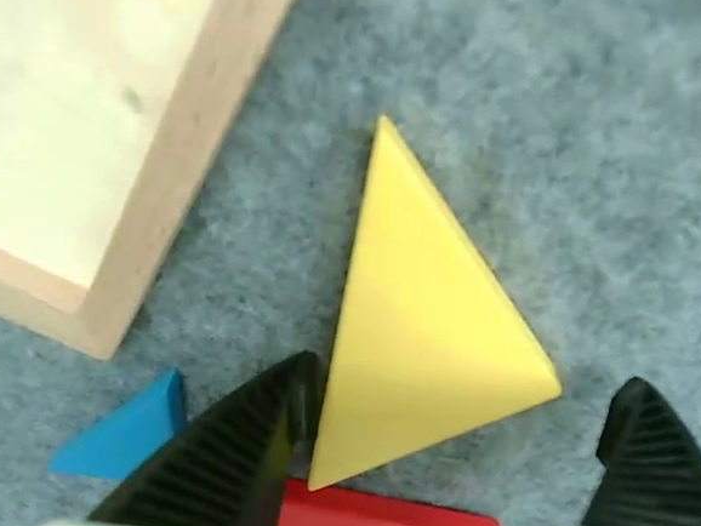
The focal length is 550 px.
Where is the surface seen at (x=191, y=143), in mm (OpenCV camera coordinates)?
(-26, -19, 89)

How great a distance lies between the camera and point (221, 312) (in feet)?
0.389

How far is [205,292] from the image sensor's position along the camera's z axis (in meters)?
0.116

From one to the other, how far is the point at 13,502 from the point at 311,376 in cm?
11.5

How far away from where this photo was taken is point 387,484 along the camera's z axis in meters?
0.147

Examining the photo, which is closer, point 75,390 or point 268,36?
point 268,36

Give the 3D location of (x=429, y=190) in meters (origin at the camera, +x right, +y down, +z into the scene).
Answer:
(0.014, -0.012, 0.093)

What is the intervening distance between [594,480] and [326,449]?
0.073 m

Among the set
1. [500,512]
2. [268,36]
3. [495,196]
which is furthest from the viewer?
[500,512]

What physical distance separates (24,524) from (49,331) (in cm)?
9.6

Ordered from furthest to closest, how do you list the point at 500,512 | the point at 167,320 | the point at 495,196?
the point at 500,512 > the point at 167,320 > the point at 495,196

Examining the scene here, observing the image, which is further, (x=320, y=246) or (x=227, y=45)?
(x=320, y=246)

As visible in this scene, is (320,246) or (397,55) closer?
(397,55)

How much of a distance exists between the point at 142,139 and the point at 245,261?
0.098ft

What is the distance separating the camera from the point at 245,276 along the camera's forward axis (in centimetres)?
11.3

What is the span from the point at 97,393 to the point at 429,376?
0.083 metres

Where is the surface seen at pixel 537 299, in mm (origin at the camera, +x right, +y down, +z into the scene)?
(38, 8, 111)

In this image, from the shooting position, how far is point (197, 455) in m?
0.089

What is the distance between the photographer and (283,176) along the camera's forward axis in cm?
10.0

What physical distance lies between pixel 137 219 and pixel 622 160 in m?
0.085

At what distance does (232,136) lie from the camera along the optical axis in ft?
0.318

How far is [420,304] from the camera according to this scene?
99 millimetres

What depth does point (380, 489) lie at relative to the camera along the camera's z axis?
148 mm
